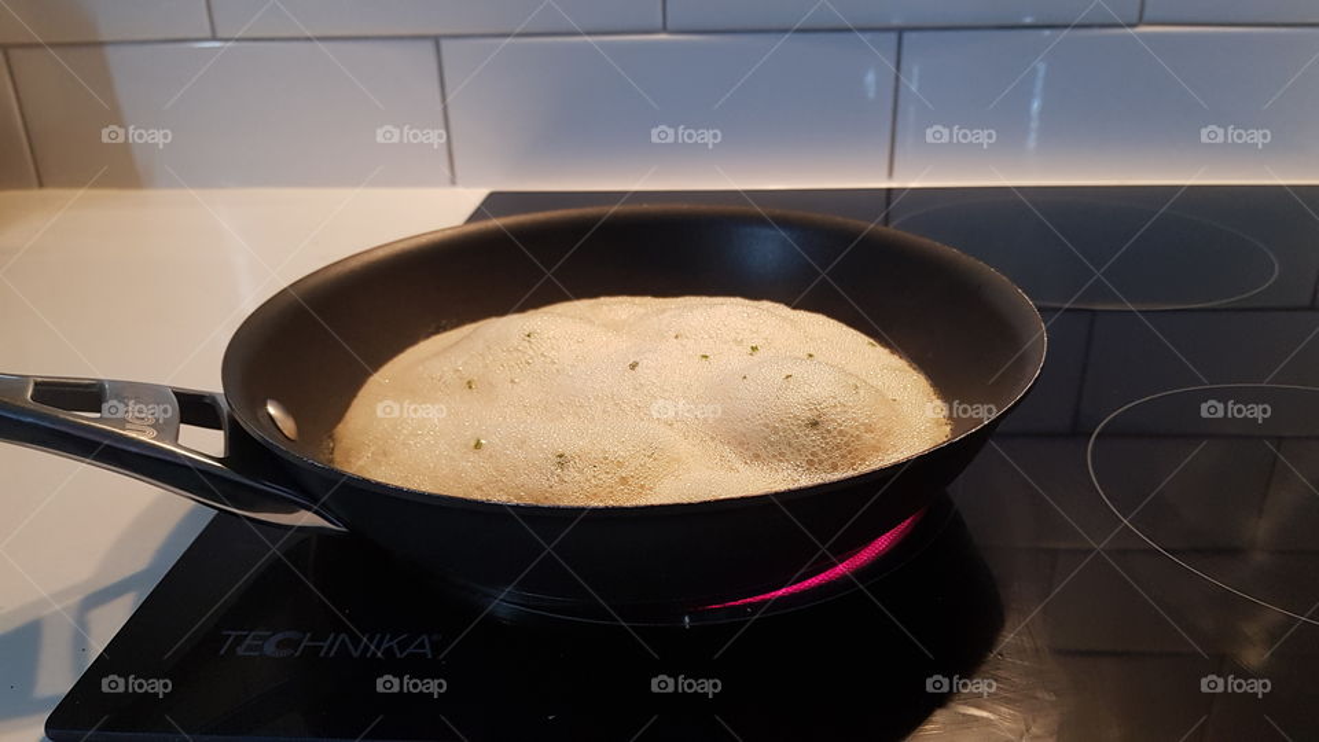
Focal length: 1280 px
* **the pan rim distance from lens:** 480 millimeters.
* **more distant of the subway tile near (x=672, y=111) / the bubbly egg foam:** The subway tile.
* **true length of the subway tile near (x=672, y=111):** 202 millimeters.
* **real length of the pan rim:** 292 millimeters.
